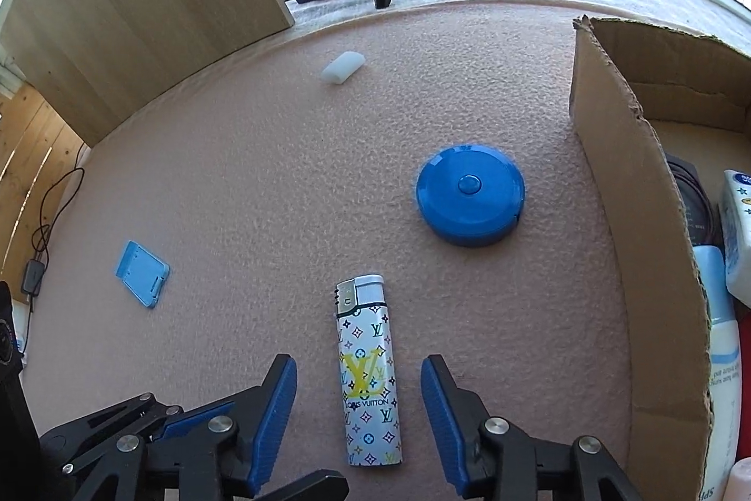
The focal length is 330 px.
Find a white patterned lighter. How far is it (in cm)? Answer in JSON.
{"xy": [367, 376], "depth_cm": 12.8}
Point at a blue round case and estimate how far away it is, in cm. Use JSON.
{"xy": [470, 194], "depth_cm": 13.2}
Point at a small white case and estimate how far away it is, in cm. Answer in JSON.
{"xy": [343, 66], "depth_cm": 19.9}
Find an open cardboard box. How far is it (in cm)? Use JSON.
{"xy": [634, 229], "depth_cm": 8.5}
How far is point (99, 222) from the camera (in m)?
0.317
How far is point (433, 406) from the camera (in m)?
0.097
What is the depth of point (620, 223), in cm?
9.9
